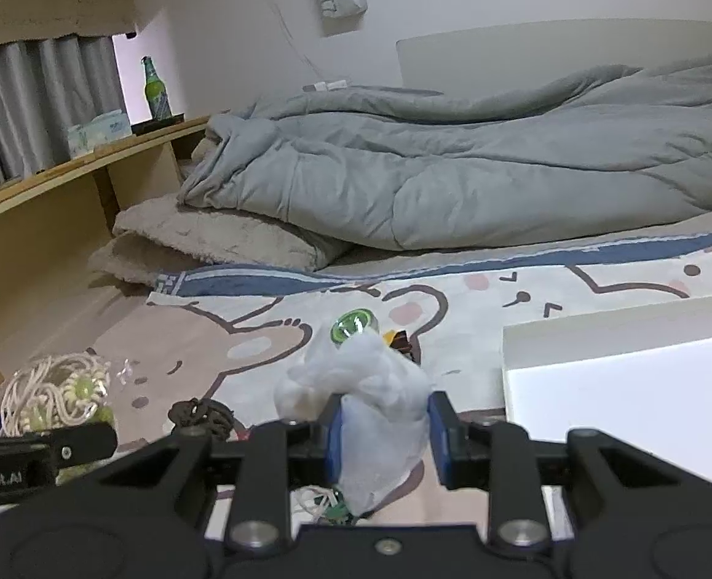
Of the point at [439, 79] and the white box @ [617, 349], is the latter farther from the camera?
no
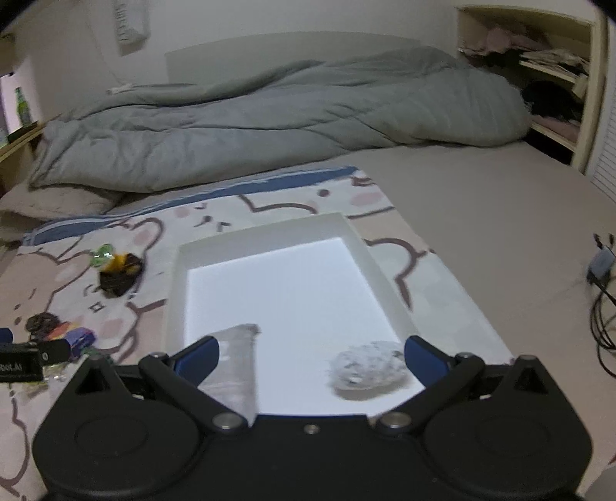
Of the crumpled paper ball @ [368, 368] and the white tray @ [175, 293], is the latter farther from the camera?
yes
